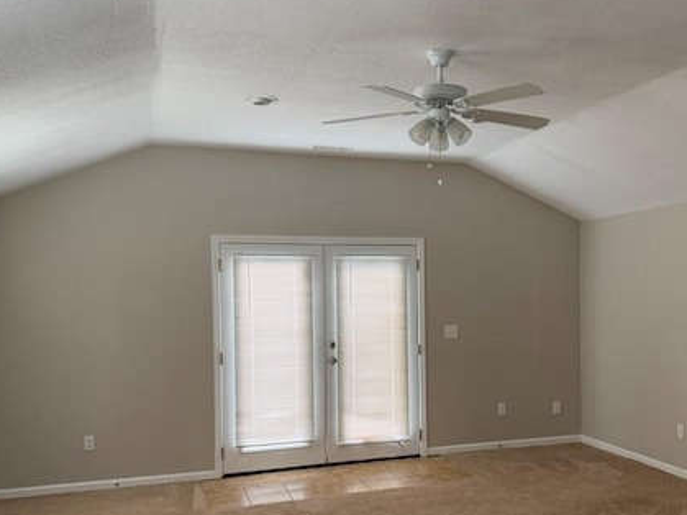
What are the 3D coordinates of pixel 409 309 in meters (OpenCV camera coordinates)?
(0.60, 0.47, 6.38)

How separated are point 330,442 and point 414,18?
158 inches

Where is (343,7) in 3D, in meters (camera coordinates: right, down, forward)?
(0.01, -1.03, 3.00)

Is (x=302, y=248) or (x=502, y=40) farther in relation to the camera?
(x=302, y=248)

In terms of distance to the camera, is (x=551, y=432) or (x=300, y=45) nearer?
(x=300, y=45)

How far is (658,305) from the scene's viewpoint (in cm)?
570

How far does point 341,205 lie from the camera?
6.25m

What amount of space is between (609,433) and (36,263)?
5099 mm

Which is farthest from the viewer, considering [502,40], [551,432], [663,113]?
[551,432]

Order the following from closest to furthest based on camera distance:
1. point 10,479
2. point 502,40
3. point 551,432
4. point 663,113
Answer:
point 502,40 < point 663,113 < point 10,479 < point 551,432

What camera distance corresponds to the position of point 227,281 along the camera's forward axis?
5.96 meters

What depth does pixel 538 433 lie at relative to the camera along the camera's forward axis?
260 inches

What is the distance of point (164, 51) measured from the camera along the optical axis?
3560 mm

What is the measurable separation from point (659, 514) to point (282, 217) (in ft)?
12.2

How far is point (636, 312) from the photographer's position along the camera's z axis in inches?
235

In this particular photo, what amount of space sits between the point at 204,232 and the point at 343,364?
1.63 meters

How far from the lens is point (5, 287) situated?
554 centimetres

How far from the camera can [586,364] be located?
22.0ft

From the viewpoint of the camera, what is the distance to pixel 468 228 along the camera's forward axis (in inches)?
258

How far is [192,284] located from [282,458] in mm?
1650

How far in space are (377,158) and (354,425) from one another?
239cm

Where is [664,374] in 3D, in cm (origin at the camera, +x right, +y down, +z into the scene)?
(267, 97, 559)

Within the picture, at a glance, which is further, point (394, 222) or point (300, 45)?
point (394, 222)
